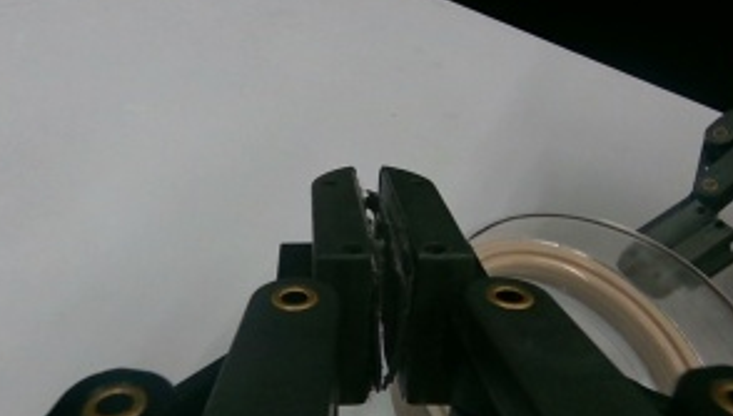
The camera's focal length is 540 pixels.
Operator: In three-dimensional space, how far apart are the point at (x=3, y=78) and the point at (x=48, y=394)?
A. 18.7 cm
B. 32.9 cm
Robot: A
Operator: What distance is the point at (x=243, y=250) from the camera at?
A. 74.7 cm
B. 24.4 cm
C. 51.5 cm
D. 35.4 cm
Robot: B
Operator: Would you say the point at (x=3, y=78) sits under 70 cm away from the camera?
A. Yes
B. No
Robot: A
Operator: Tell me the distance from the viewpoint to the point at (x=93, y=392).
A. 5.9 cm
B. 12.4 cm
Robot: A
